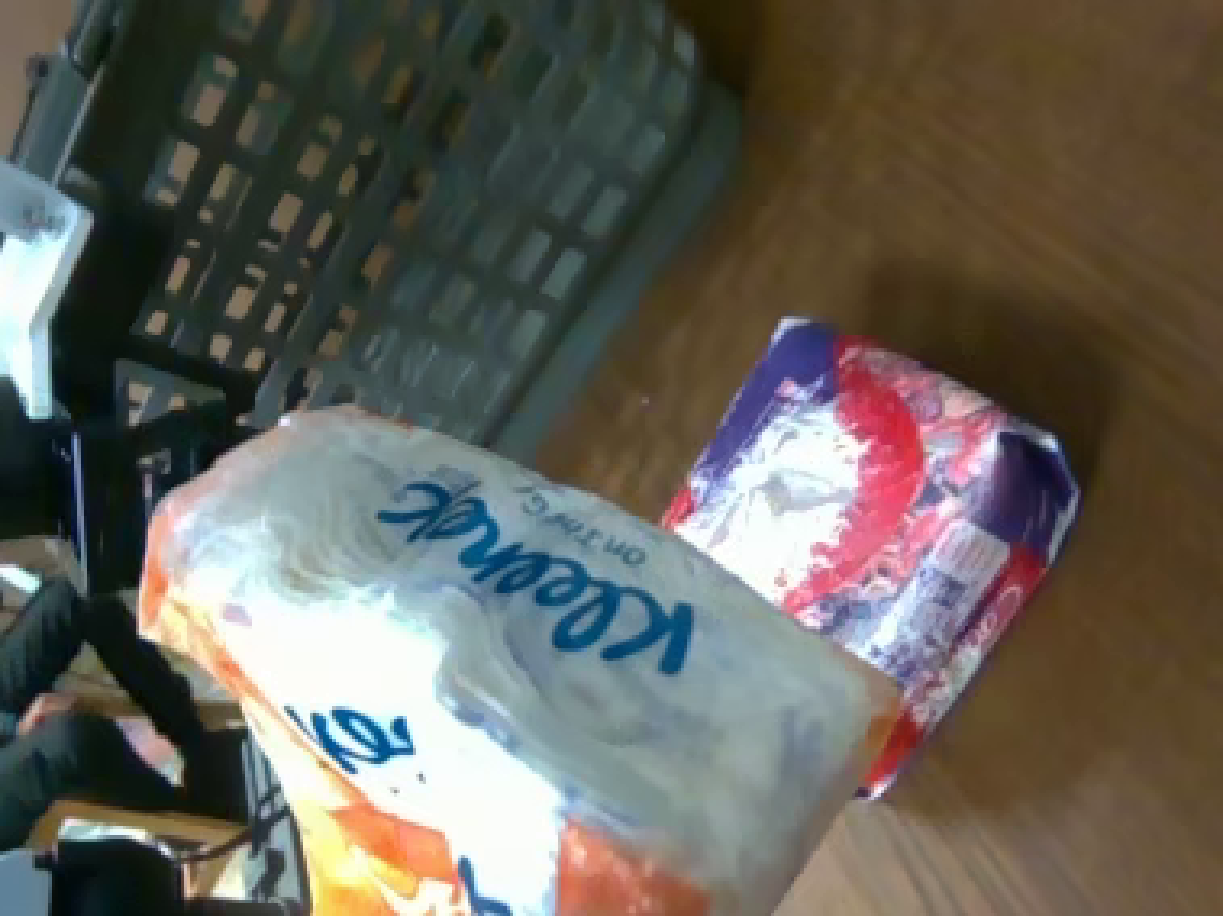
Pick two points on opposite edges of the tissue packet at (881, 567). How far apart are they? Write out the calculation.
Physical span ≈ 12.2 cm
Endpoints: (705, 455), (996, 640)
Span in pixels = sqrt((996 - 705)^2 + (640 - 455)^2) = 345 px
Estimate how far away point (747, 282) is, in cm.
49.9
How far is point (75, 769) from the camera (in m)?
1.75
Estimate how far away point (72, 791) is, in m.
1.76
